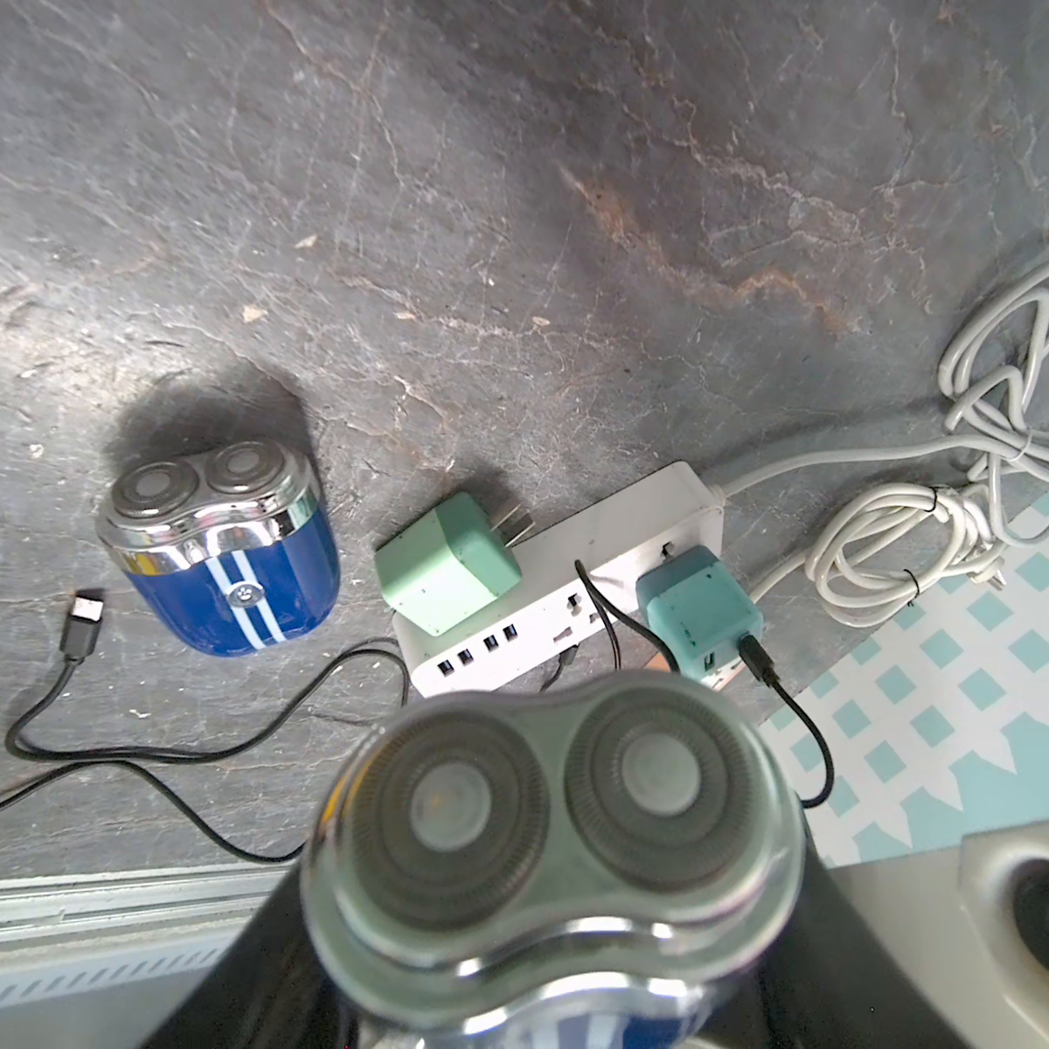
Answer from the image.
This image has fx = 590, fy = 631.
| 3D distance between the light green USB charger block seen at [448, 570] and the white power strip seen at [658, 515] (centimetres) | 10.2 |
| true width of the plugged-in teal adapter seen at [698, 609] (centimetres) | 4.1 |
| required jaw opening for the light green USB charger block seen at [448, 570] (centimetres) | 4.7 |
